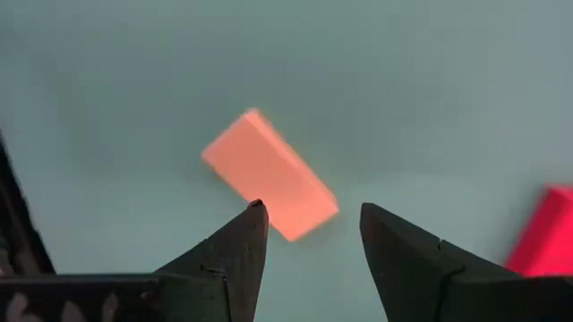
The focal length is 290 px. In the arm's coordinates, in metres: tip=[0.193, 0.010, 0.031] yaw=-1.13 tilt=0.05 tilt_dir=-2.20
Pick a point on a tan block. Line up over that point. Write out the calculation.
Tan block: at (269, 174)
Where the gripper would land: (309, 179)
Offset right in the image: about -0.018 m
Offset up in the image: about 0.001 m
Image right, in the arm's axes = (cos(yaw), sin(yaw)) = (cos(-1.13), sin(-1.13)) = (0.427, -0.904)
Image up, in the arm's axes = (-sin(yaw), cos(yaw)) = (0.904, 0.427)
Move = offset right * image right + offset up * image up = -0.018 * (0.427, -0.904) + 0.001 * (0.904, 0.427) = (-0.007, 0.017) m
New position = tip + move = (0.193, 0.010) + (-0.007, 0.017) = (0.186, 0.027) m
Length of the move = sqrt((-0.007)^2 + 0.017^2) = 0.018 m
Lined up before moving (within 0.02 m)? 0.018 < 0.02, so yes
